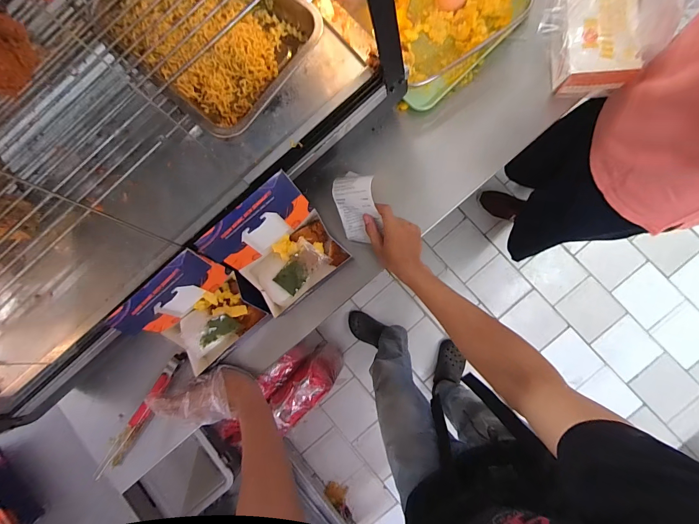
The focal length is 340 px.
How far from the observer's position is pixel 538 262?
1443 mm

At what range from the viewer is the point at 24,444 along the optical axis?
754 mm

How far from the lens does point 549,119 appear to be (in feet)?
2.108

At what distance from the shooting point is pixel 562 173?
949mm

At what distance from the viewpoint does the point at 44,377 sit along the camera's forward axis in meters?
0.569

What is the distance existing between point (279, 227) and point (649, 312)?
64.02 inches

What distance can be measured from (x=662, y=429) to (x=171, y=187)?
6.386 ft

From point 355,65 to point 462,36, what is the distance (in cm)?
25.2

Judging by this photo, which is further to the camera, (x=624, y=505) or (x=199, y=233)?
(x=199, y=233)

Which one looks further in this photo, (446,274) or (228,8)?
(446,274)

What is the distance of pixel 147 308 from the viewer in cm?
54.5

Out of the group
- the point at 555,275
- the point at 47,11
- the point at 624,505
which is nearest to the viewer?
the point at 624,505

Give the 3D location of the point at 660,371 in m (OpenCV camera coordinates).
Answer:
(1.291, 0.457, 1.400)

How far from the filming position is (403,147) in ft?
2.224

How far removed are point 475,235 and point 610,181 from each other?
2.715 feet

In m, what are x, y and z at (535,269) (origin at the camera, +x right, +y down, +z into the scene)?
(0.796, 0.033, 1.444)

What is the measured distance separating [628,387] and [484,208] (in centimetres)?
95.2

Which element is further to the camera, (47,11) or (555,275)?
(555,275)

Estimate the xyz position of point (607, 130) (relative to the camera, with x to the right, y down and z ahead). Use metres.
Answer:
(0.496, -0.252, 0.647)

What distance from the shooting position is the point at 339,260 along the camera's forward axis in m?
0.632

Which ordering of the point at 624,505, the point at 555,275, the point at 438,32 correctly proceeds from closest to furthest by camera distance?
the point at 624,505 → the point at 438,32 → the point at 555,275

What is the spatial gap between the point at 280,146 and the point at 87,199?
1.103 feet

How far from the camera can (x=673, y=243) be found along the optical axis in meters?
1.391
